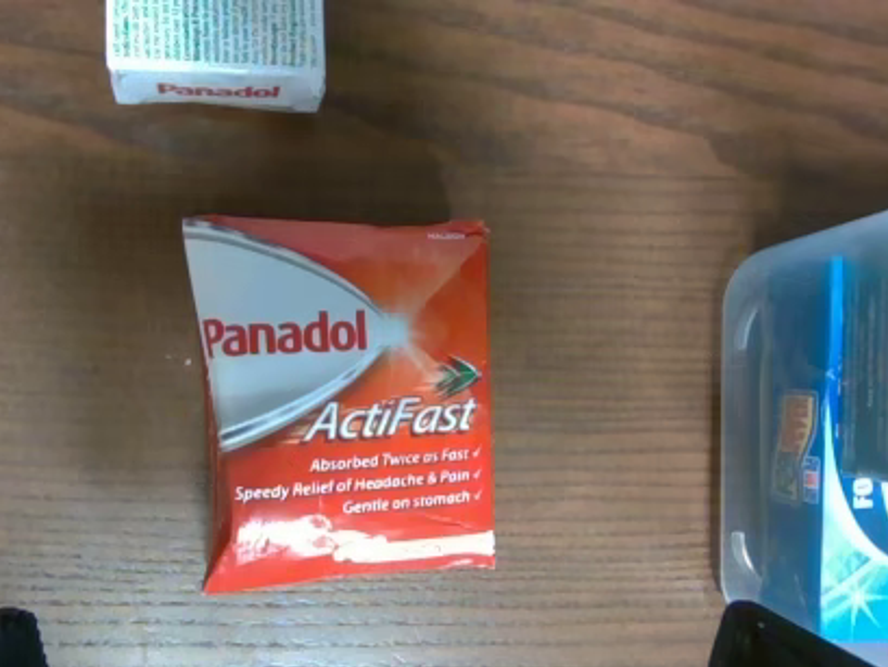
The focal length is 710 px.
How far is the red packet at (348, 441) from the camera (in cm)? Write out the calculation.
Actual size ≈ 7.7 cm
Endpoints: (335, 225), (356, 572)
Size in pixels = √((356 - 335)² + (572 - 225)²) = 348 px
Depth = focal length · actual size / size in pixels = 710 · 7.7 / 348 = 15.7 cm
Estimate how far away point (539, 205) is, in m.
0.198
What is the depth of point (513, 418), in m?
0.198
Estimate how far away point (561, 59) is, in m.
0.198
